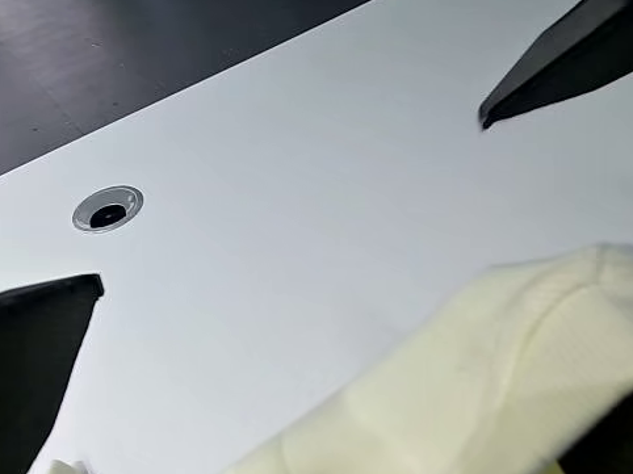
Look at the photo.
Comparing the surface at column 523, row 252 and the surface at column 34, row 267, the more distant object is the surface at column 34, row 267.
Looking through the camera, the surface at column 209, row 290 is about 27.8 cm away.
The surface at column 25, row 472 and the surface at column 435, row 158 sit about 34.9 cm from each other.
Measured from the camera, the farther of the surface at column 435, row 185 and the surface at column 222, row 103 is the surface at column 222, row 103.
The distance from the camera to the surface at column 435, row 158 is 35.9 cm.
The distance between the lens and the surface at column 25, row 472 is 6.8 cm.
